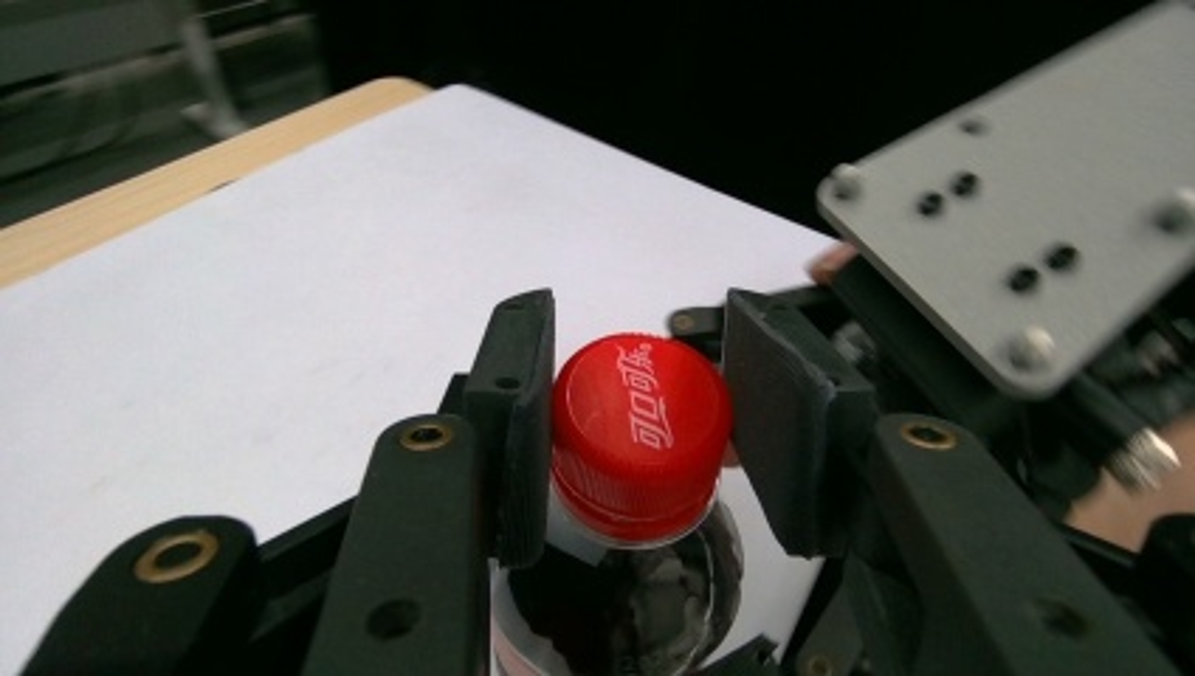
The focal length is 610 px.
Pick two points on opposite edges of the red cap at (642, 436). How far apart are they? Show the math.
True span: about 3.7 cm
Edges: (642, 333), (642, 547)
Span in pixels = 547 - 333 = 214 px
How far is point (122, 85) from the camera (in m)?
1.65
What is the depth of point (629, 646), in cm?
13.3
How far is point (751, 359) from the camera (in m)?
0.10
